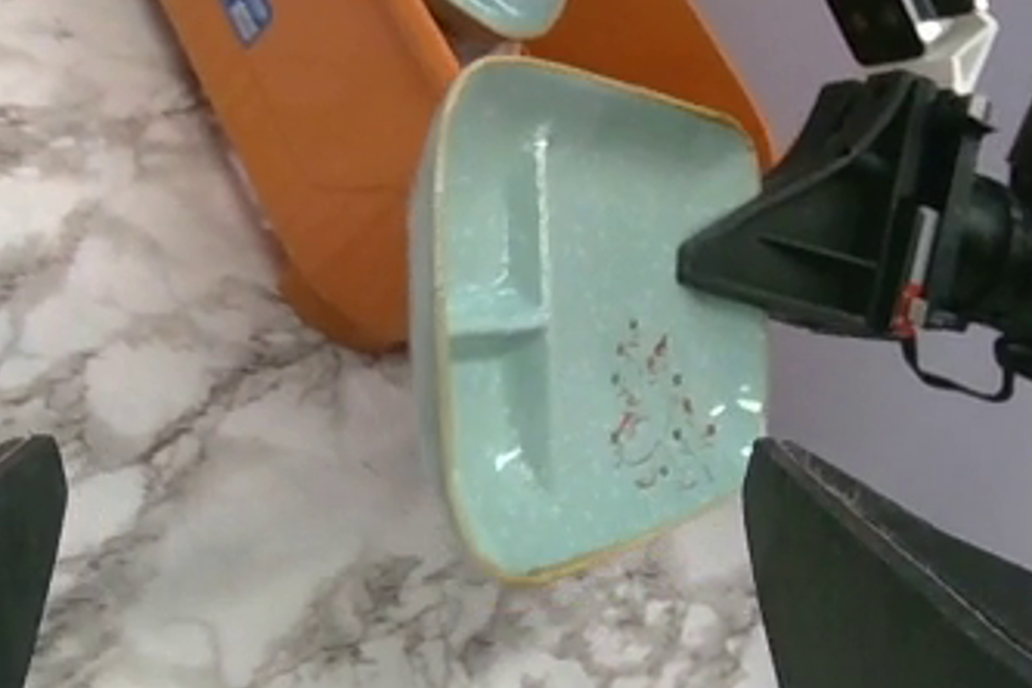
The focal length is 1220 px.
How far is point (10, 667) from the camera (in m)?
0.13
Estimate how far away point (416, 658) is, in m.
0.55
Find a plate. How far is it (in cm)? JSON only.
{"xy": [587, 388], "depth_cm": 36.6}
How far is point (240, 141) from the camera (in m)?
0.61
